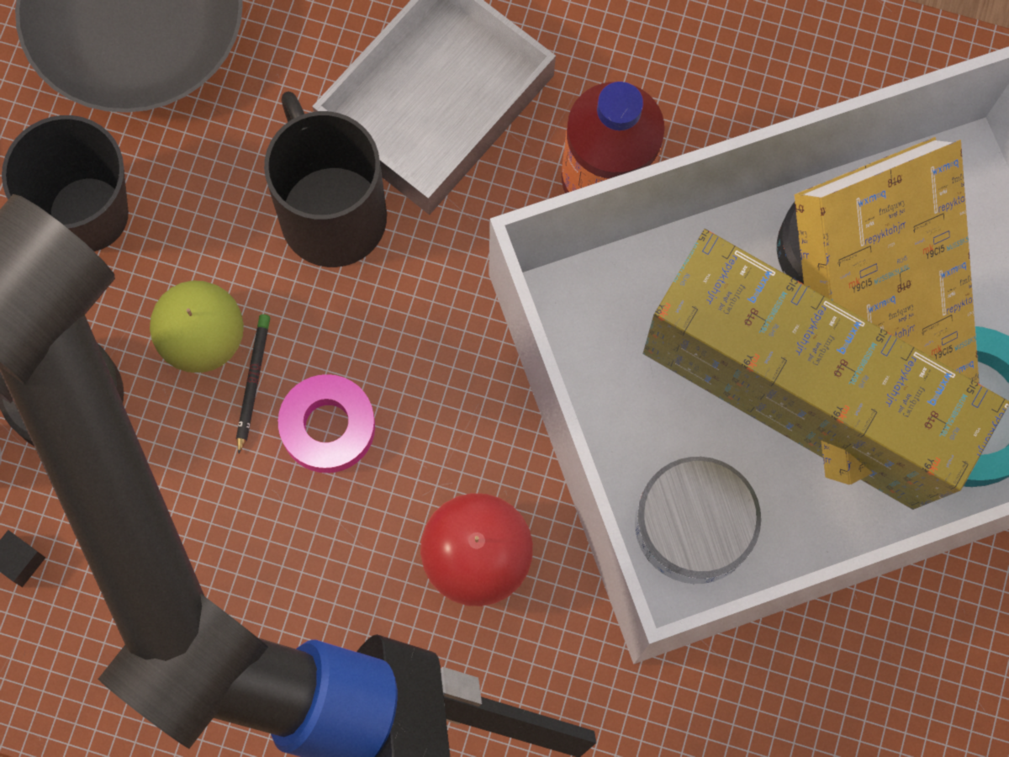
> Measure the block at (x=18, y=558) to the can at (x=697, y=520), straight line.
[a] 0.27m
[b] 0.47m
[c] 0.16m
b
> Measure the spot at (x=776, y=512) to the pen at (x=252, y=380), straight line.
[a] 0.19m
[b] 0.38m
b
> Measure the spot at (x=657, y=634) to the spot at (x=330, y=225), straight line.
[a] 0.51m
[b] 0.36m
b
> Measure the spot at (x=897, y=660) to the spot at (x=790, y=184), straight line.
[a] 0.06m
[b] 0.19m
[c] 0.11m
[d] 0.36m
d
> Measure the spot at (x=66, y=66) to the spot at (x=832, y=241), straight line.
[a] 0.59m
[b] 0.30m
a
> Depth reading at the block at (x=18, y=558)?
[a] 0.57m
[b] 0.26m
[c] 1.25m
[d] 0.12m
c
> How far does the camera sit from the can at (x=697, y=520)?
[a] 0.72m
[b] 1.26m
b
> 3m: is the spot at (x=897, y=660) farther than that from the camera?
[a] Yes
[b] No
b
